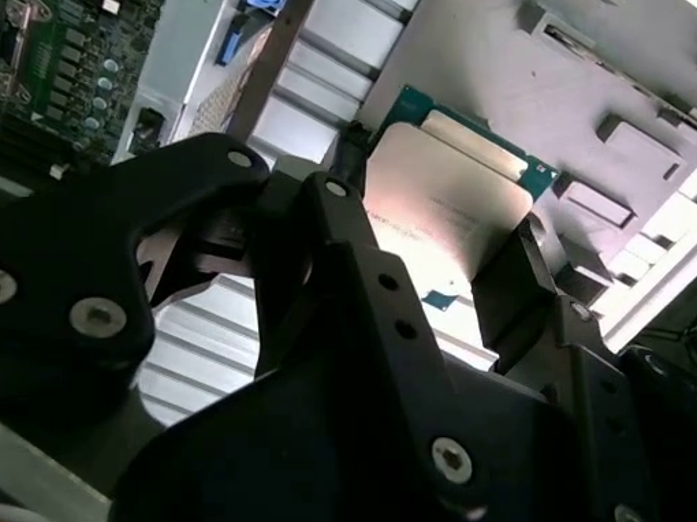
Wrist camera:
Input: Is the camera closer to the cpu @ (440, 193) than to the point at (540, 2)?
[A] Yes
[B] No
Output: A
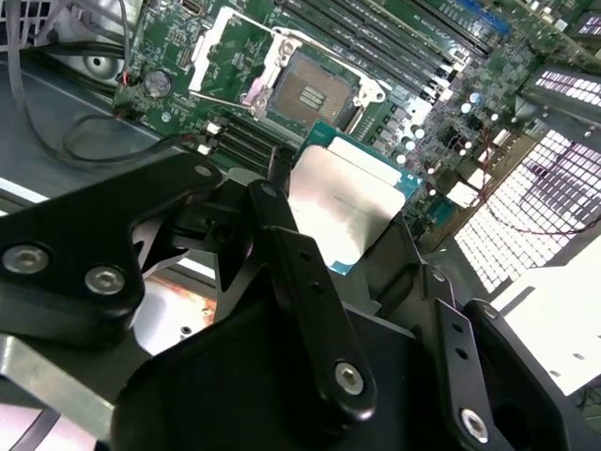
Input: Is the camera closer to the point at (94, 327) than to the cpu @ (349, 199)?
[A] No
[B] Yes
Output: B
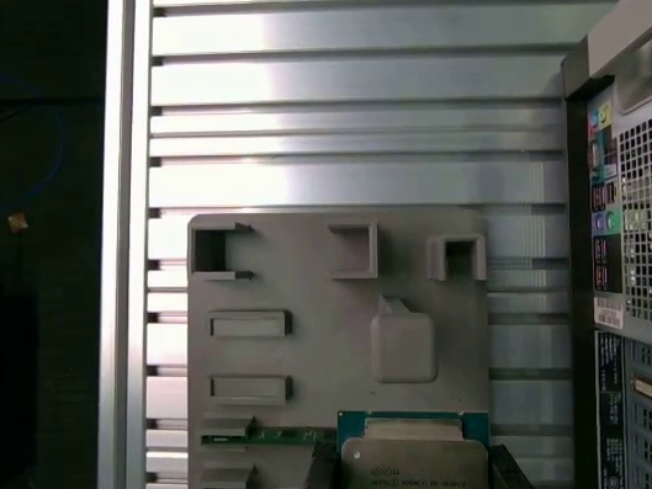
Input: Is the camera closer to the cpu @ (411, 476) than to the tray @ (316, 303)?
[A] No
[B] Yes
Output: B
